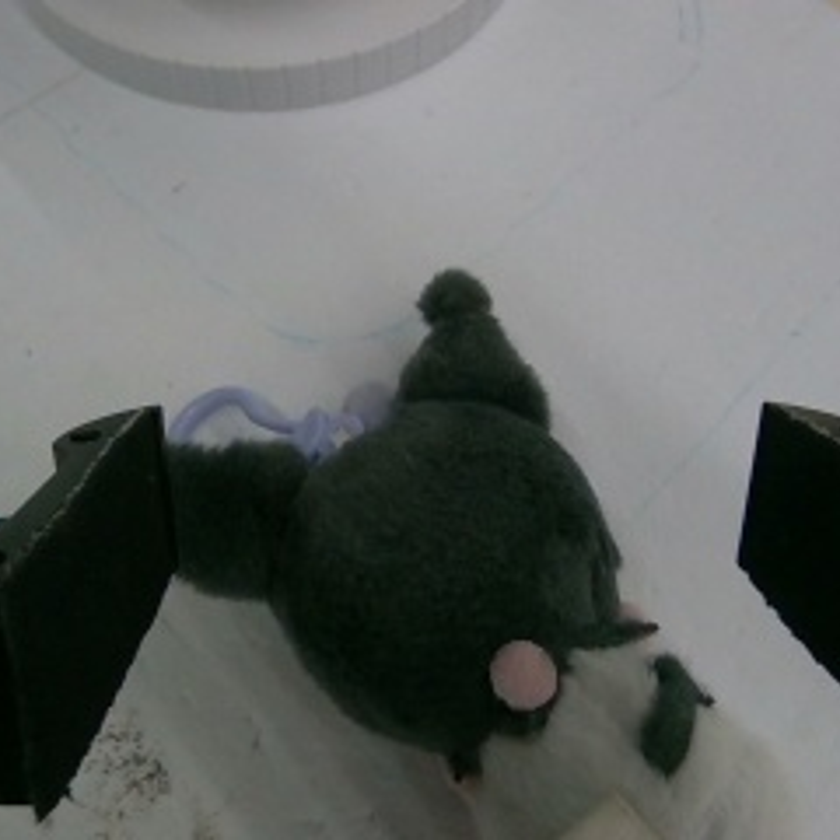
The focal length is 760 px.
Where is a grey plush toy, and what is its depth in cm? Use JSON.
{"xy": [421, 551], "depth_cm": 12.7}
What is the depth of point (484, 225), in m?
0.206
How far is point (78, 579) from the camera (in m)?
0.076
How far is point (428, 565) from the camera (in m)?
0.126
